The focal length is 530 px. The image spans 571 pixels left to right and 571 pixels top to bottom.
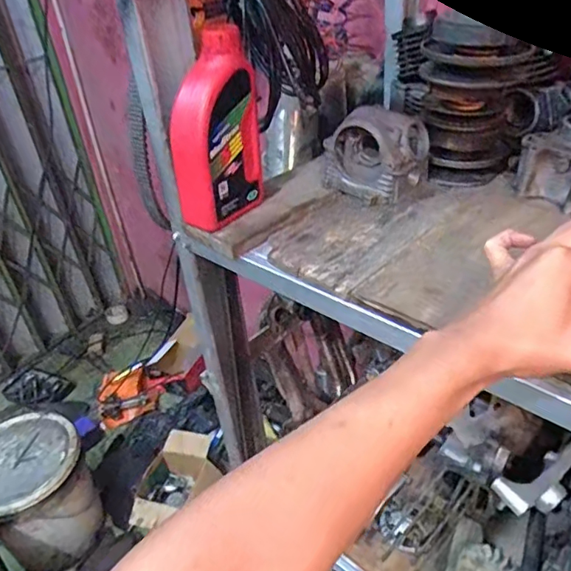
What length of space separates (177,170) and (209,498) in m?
0.43

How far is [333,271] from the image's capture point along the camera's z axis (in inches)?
23.69

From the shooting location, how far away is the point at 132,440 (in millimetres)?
1737

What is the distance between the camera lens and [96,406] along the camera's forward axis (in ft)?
5.99

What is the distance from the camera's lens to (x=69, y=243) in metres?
2.00

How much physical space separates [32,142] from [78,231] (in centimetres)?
38.8

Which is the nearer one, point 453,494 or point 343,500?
point 343,500

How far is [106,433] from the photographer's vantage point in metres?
1.75

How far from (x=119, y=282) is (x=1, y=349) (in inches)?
20.77

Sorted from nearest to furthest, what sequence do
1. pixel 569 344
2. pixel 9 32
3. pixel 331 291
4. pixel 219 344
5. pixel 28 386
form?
pixel 569 344 → pixel 331 291 → pixel 219 344 → pixel 9 32 → pixel 28 386

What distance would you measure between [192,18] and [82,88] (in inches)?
47.95

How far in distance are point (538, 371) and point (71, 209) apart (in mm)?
1884

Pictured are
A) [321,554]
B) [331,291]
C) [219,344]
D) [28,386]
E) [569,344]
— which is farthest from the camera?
[28,386]

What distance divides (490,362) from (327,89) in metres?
0.76

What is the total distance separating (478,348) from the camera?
1.138 feet

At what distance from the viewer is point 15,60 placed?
5.224 feet

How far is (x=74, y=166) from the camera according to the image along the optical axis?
1.85m

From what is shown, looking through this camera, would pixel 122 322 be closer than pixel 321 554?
No

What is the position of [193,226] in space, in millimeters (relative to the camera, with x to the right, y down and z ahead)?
(-117, -75, 677)

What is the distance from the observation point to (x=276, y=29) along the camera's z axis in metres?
0.68

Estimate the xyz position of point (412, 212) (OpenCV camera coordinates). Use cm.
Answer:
(16.8, -9.6, 70.4)

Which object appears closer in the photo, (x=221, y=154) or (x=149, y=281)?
(x=221, y=154)

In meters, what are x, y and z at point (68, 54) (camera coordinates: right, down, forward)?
(-0.649, -0.689, 1.592)
